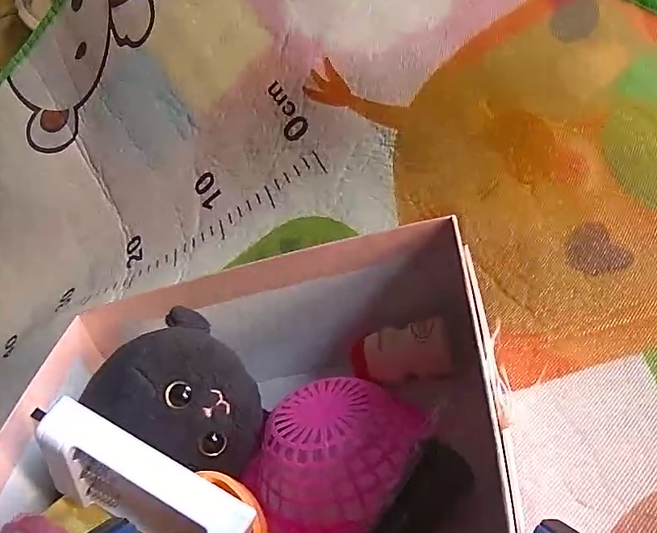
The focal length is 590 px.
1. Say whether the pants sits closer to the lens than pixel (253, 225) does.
I can't see the pants here.
2. Do you see a black plush anywhere?
Yes.
